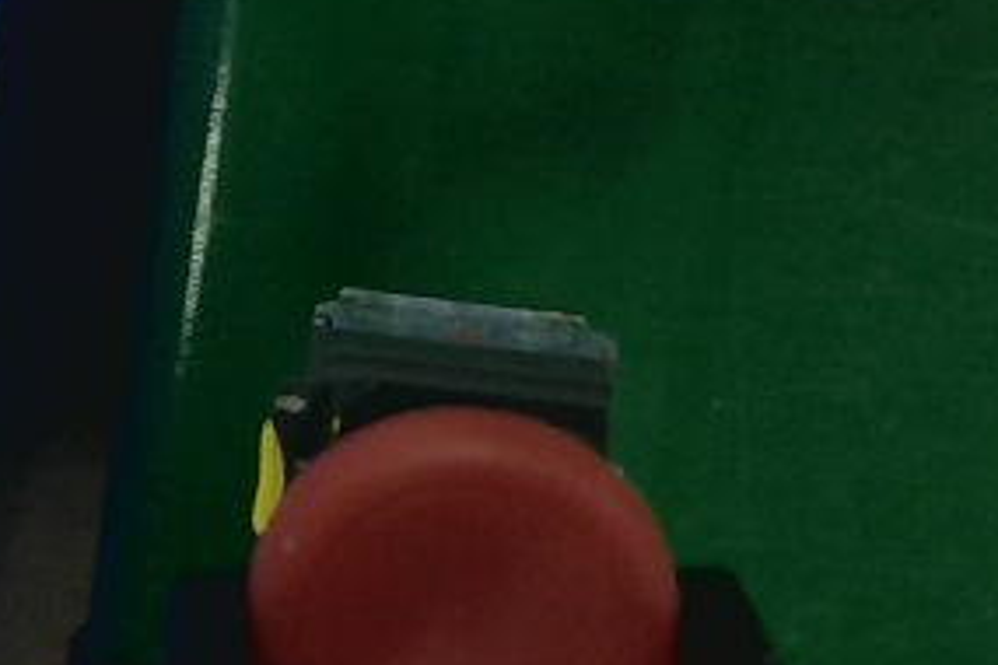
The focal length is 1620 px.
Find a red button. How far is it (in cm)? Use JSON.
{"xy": [467, 596], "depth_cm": 14.4}
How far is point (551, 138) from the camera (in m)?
0.276
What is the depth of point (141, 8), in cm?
33.8
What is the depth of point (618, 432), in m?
0.280
